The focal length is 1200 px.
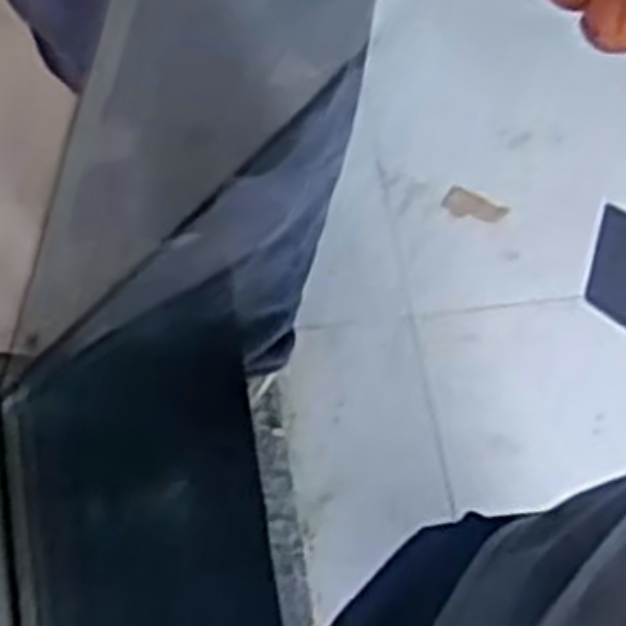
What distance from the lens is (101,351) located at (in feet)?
4.54

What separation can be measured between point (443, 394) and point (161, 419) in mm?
449

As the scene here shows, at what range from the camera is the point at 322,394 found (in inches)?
64.70

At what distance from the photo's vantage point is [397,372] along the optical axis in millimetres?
1681

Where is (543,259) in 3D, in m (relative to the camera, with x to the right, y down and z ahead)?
(0.320, -0.074, 1.735)

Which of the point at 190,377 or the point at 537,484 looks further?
the point at 537,484

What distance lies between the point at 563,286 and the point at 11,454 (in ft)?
2.60

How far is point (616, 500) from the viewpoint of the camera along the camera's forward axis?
0.68 m

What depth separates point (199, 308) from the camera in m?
1.33

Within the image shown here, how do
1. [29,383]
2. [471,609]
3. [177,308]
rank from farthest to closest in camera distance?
1. [29,383]
2. [177,308]
3. [471,609]

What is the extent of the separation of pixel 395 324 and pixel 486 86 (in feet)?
1.17

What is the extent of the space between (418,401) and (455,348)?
0.09m

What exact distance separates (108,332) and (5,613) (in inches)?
18.29

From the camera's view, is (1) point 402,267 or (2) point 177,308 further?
(1) point 402,267

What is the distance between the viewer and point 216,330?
1341 mm

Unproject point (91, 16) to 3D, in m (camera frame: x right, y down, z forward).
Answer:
(-0.222, -0.297, 1.205)

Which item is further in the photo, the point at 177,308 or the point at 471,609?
the point at 177,308

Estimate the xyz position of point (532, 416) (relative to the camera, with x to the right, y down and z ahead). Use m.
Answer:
(0.296, 0.141, 1.664)

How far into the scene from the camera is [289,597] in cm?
149.3

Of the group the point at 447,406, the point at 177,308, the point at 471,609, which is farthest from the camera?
the point at 447,406

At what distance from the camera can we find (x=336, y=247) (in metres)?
1.74

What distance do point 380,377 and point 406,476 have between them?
0.14 meters

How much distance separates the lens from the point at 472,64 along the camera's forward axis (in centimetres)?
172.5
